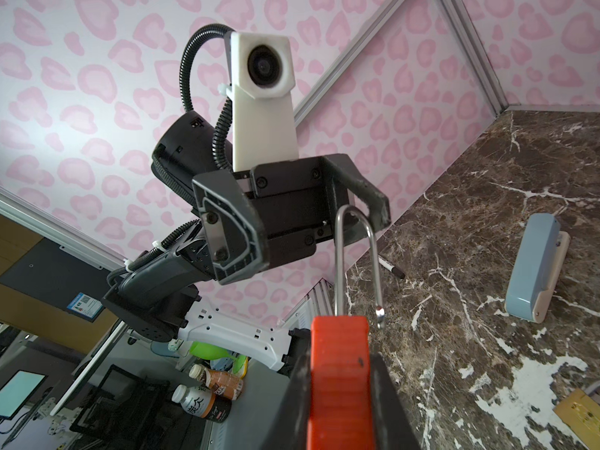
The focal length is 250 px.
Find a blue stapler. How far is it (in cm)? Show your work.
Location: (545, 242)
Endpoints: (522, 318), (553, 215)
Apparent span = √((553 − 522)² + (318 − 215)²) = 108 px
Real span ≈ 14.9 cm
Depth = focal length × real span ÷ apparent span = 250 × 14.9 ÷ 108 = 34.5 cm
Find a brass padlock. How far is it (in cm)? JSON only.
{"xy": [595, 427], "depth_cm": 26.5}
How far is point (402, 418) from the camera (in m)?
0.065
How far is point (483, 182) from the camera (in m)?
0.593
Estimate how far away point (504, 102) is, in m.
0.716
